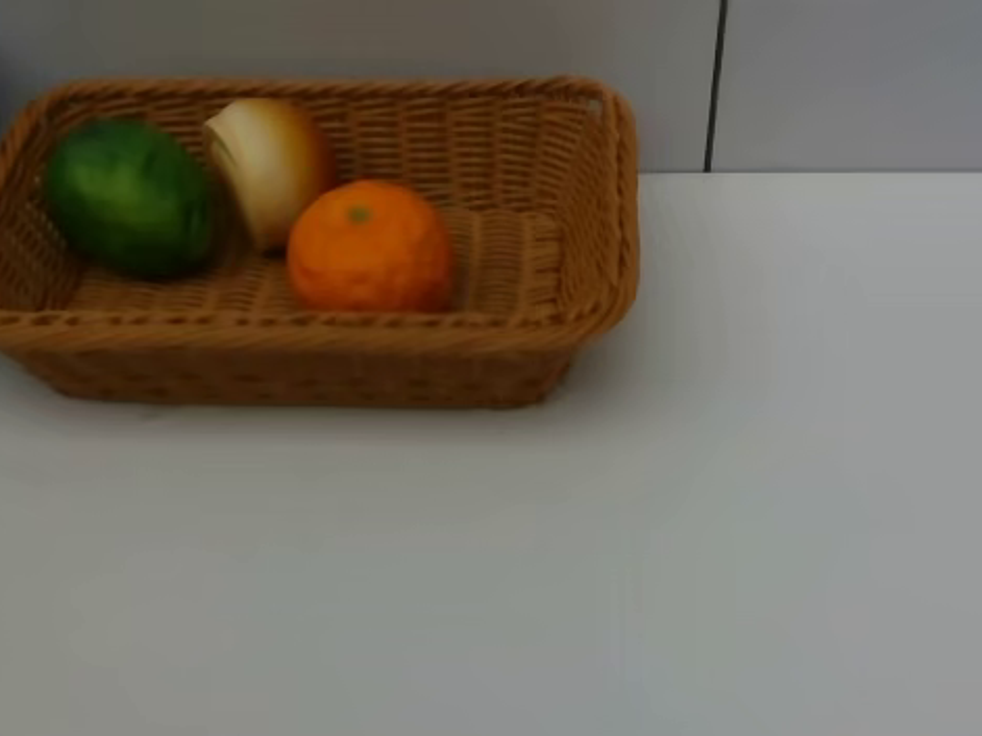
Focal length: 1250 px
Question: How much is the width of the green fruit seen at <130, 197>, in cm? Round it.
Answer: Approximately 8 centimetres.

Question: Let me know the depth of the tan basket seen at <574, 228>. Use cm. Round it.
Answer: The depth is 59 centimetres.

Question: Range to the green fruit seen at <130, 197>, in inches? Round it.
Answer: Close to 22 inches.

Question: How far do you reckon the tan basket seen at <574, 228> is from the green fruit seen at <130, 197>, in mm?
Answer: Roughly 204 millimetres.

